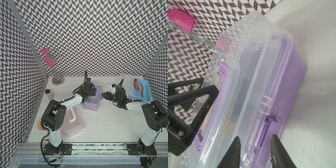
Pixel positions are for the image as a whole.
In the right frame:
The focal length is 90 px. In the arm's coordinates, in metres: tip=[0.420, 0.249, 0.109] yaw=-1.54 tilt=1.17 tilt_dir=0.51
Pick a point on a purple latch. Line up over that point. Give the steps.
Purple latch: pixel (267, 131)
Where the gripper would land: (292, 140)
Gap right in the image ~ -0.007 m
Gap up in the image ~ 0.010 m
Image right, in the arm's axes = (cos(yaw), sin(yaw)) = (cos(-1.54), sin(-1.54)) = (0.031, -1.000)
Image up, in the arm's axes = (-sin(yaw), cos(yaw)) = (1.000, 0.031)
Move = gap right * image right + gap up * image up = -0.007 * (0.031, -1.000) + 0.010 * (1.000, 0.031) = (0.010, 0.007) m
Goal = tip + move = (0.420, 0.249) + (0.010, 0.007) = (0.430, 0.256) m
Distance to move = sqrt(0.010**2 + 0.007**2) = 0.012 m
Already lined up (within 0.02 m)? 0.012 < 0.02, so yes
